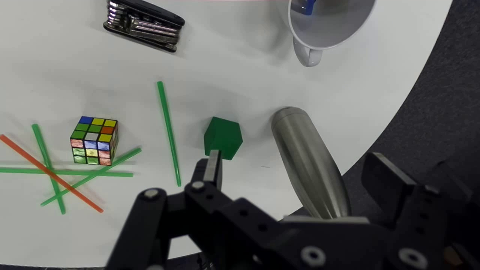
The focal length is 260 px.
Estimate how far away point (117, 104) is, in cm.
40.2
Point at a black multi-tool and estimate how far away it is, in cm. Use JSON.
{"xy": [144, 24], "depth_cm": 30.5}
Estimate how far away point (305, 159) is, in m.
0.352
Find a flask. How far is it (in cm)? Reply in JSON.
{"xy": [305, 157], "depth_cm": 35.3}
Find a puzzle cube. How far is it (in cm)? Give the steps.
Position in the image: (94, 141)
Edge pixels: (90, 164), (96, 117)
Size in the image = √((96 - 90)² + (164 - 117)²) = 47 px
True size ≈ 7.6 cm
Depth = focal length × true size / size in the image = 260 × 7.6 / 47 = 42.0 cm
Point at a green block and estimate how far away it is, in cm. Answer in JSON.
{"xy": [224, 137], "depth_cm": 41.3}
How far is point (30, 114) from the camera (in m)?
0.393
